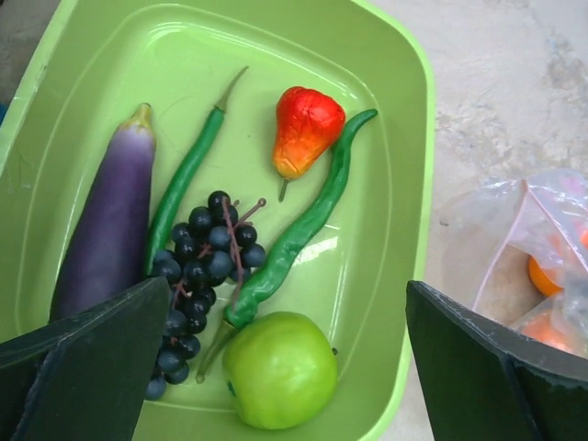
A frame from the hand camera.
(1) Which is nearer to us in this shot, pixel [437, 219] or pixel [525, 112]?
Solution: Pixel [437, 219].
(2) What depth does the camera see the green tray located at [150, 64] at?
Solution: 34 cm.
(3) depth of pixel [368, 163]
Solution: 39 cm.
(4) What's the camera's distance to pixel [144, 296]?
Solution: 13 cm.
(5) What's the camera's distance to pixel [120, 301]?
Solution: 11 cm.
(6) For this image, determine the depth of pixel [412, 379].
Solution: 36 cm.
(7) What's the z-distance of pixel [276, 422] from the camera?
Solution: 25 cm.
